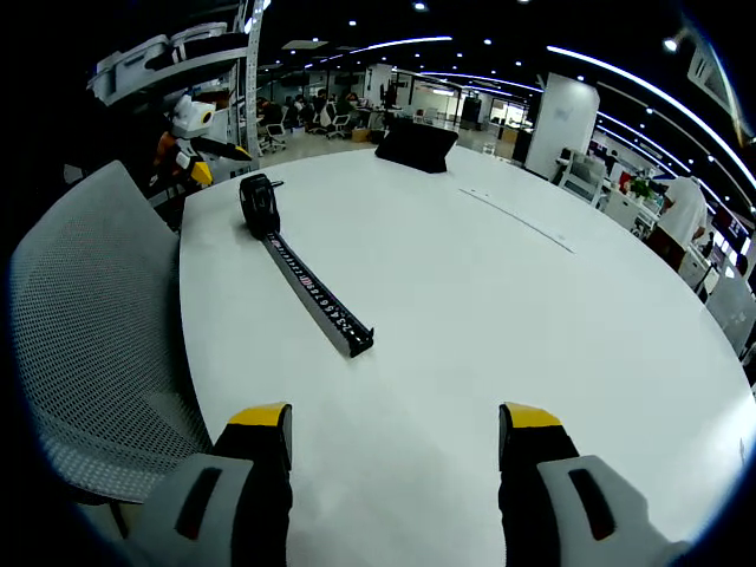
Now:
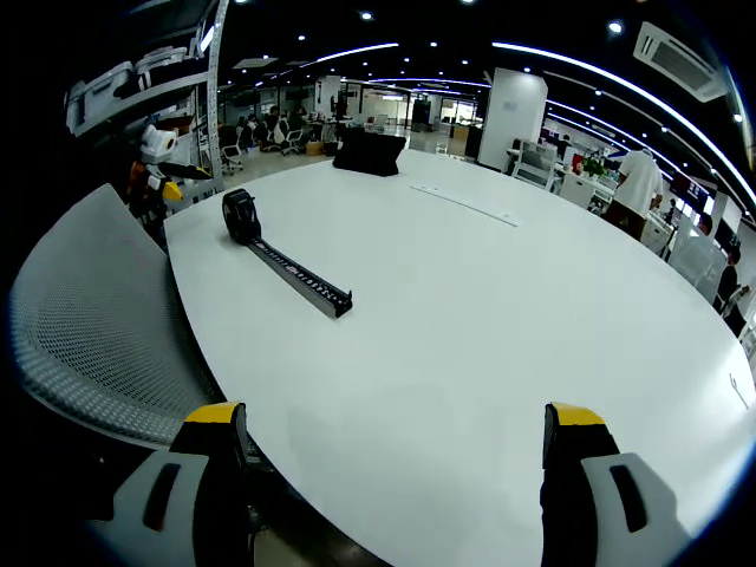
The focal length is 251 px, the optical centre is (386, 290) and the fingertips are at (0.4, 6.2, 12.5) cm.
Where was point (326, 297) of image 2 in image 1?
[341, 328]
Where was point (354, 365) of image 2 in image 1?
[364, 426]
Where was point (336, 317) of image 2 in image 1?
[352, 357]
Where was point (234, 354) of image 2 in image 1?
[225, 384]
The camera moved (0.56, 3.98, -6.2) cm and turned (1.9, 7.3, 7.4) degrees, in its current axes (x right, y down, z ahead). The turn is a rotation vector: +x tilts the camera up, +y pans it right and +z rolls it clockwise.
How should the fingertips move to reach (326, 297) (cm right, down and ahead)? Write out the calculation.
In image 1: (341, 328)
Lens distortion: small
Corrected for the turn = (341, 328) rotated by (-1.9, -7.3, -7.4) degrees = (313, 346)
Parallax in y = 346 - 297 = 49 px
Pixels from centre = 346 - 290 = 56 px
Depth = (focal length × move down - pixels from centre × move ahead) / parallax = (251 × 3.98 - 56 × (-6.2)) / 49 = (998.98 - (-347.2)) / 49 = 1346.18 / 49 = 27.5 cm
Right of the camera = (x - centre x) × depth / focal length = (326 - 386) × 27.5 / 251 = -6.6 cm
Down from the camera = (y - centre y) × depth / focal length = (297 - 290) × 27.5 / 251 = 0.8 cm
Offset = (right, down, depth) - fingertips = (-6.6, 0.8, 27.5) - (0.4, 6.2, 12.5) = (-7.0, -5.4, 15.0) cm
If I closed now, would that point be between the fingertips? no
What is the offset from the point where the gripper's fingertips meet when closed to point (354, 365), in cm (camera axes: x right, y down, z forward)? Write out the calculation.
In image 1: (364, 426)
Lens distortion: too large to triangulate
Estimated depth ≈ 22.7 cm
Right of the camera ≈ -3.0 cm
Down from the camera ≈ 7.0 cm
Offset = (right, down, depth) - fingertips = (-3.0, 7.0, 22.7) - (0.4, 6.2, 12.5) = (-3.4, 0.8, 10.2) cm
If I closed now, would that point be between the fingertips? no
